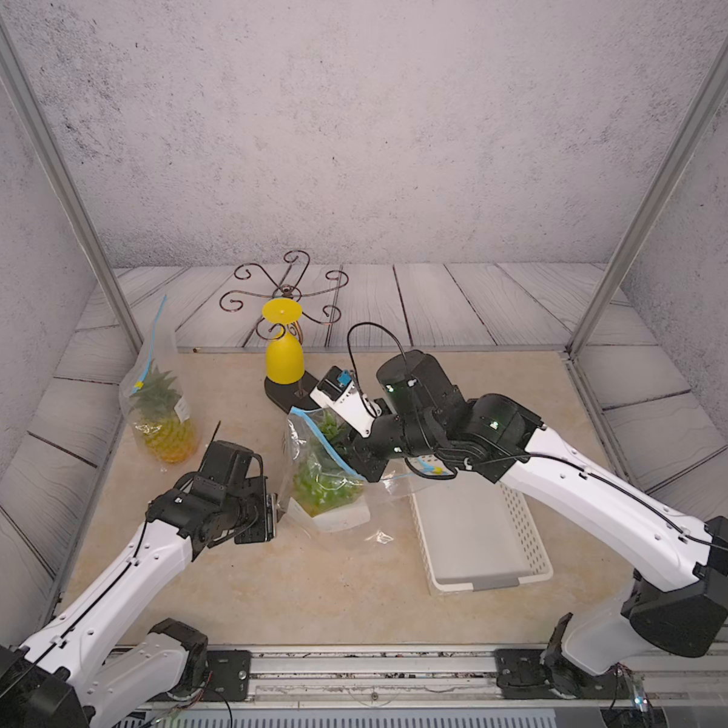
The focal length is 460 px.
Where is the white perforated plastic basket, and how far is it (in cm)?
(471, 536), 87.8 cm
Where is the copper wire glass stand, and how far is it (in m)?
(289, 390), 1.118 m
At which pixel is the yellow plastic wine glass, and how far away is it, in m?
(284, 353), 0.897 m
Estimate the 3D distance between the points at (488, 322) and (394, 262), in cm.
32.5
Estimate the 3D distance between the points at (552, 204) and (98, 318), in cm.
105.6
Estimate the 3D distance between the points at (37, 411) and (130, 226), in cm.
43.7
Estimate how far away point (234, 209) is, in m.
0.979
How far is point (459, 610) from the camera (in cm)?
81.5
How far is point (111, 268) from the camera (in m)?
1.068
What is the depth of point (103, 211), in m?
0.969
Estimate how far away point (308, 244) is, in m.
1.045
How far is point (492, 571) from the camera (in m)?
0.847
